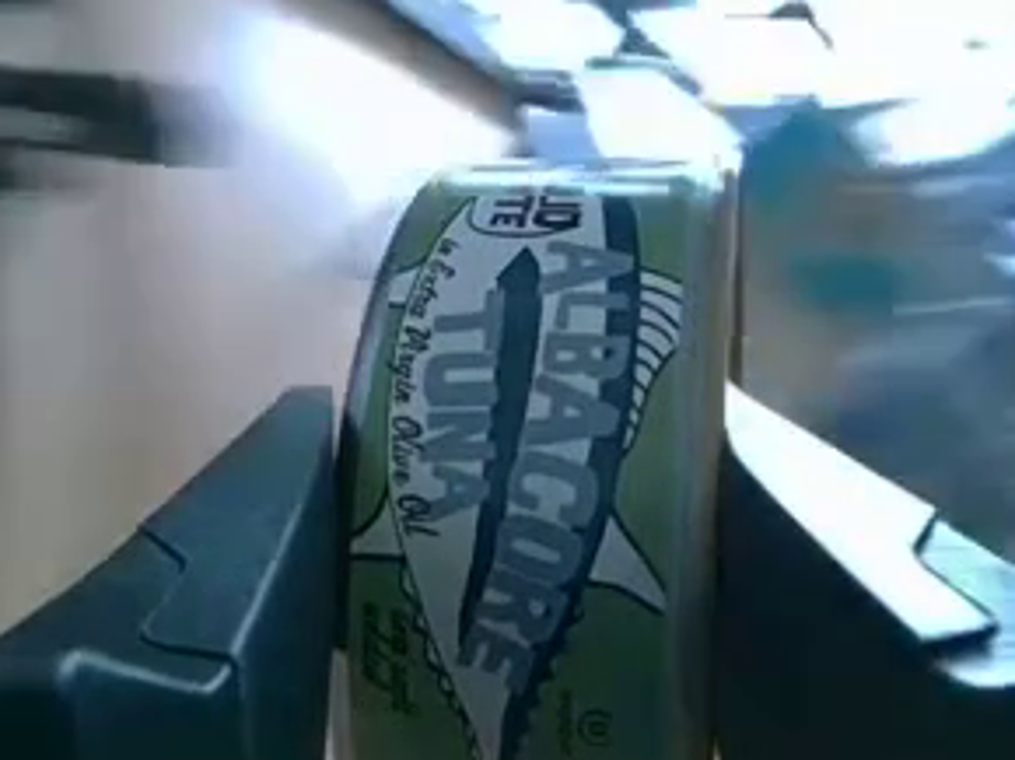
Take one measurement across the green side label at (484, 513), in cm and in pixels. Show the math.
True span ≈ 2.7 cm
Edges: (345, 510), (713, 518)
Apparent span = √((713 − 345)² + (518 − 510)²) = 368 px
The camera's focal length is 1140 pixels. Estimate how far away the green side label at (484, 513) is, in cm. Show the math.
Depth = focal length × true span / apparent span = 1140 × 2.7 / 368 = 8.4 cm
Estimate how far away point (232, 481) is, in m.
0.082
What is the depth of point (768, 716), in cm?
7.9
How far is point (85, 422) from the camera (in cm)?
35.3
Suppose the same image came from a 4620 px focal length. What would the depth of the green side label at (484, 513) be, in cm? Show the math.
Depth = focal length × true span / apparent span = 4620 × 2.7 / 368 = 33.9 cm
